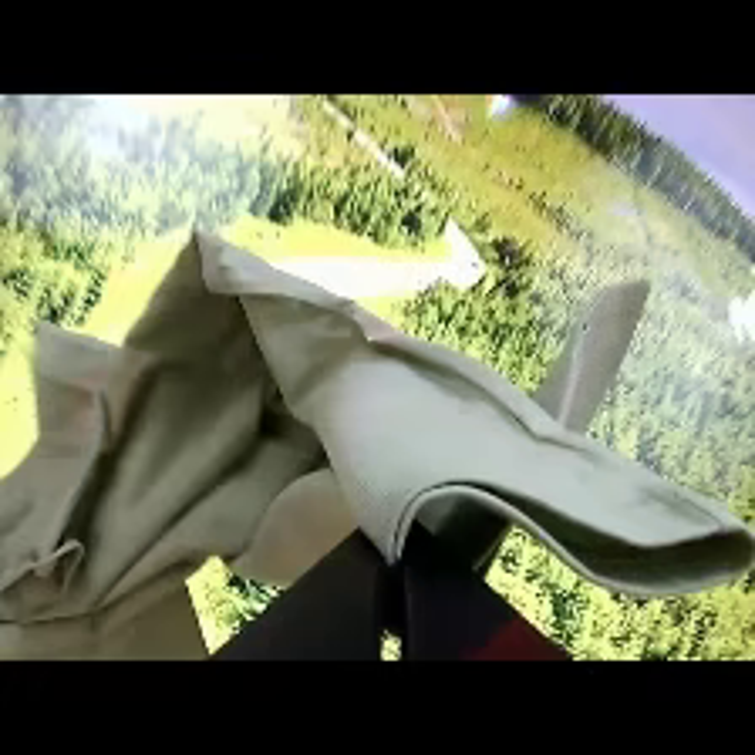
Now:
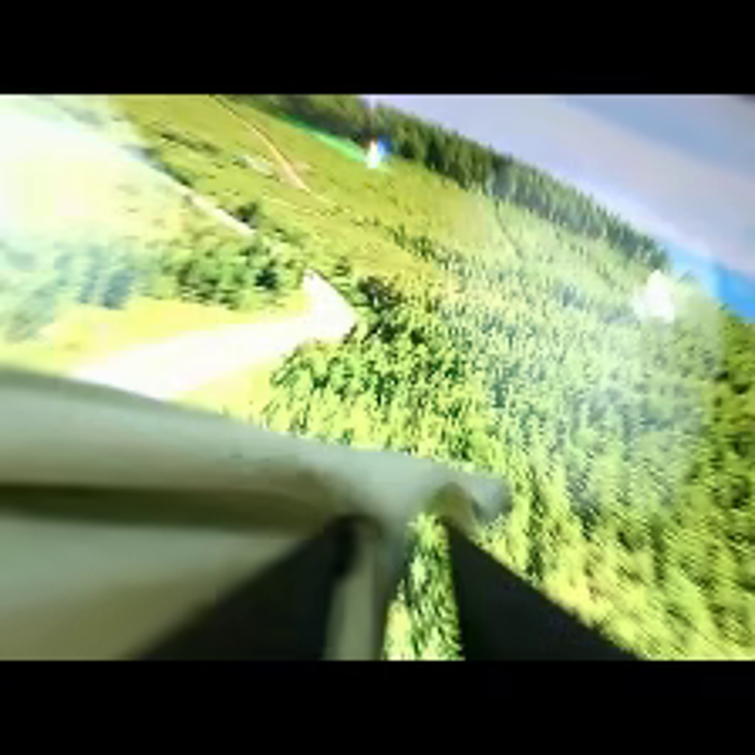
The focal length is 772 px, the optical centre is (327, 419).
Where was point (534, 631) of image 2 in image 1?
on the gripper
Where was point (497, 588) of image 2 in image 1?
on the gripper
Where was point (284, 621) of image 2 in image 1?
on the gripper
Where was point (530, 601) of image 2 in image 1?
on the gripper
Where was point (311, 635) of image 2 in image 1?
on the gripper
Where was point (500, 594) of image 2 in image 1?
on the gripper
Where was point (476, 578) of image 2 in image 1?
on the gripper
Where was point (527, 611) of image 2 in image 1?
on the gripper
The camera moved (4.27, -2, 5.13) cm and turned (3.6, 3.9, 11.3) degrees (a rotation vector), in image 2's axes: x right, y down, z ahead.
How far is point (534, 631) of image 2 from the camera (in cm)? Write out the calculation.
In image 1: it moves with the camera, so can't triangulate
Depth ≈ 11.1 cm
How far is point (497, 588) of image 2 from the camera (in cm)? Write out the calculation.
In image 1: it moves with the camera, so can't triangulate
Depth ≈ 12.9 cm
